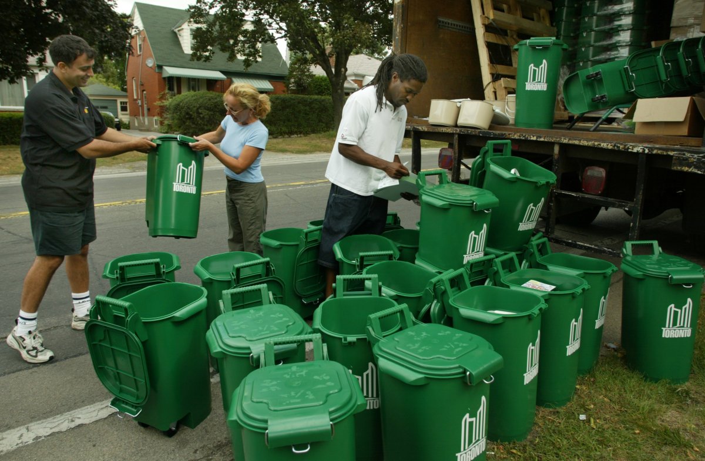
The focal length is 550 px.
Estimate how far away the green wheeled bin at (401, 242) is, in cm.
396.9
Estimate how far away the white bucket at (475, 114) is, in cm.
489.5
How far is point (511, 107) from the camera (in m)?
5.348
